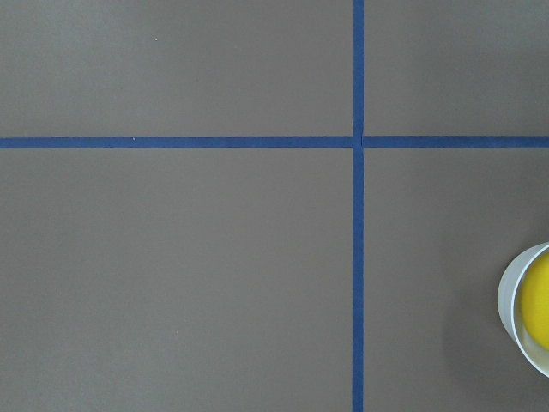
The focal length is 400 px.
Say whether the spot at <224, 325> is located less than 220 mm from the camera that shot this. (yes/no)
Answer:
no
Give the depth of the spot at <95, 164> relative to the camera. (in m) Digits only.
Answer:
0.370
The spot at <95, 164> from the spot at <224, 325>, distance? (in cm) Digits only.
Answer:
19.1
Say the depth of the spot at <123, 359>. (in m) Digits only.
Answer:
0.368
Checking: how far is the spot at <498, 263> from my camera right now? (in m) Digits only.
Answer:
0.357
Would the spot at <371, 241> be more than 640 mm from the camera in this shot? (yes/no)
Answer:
no
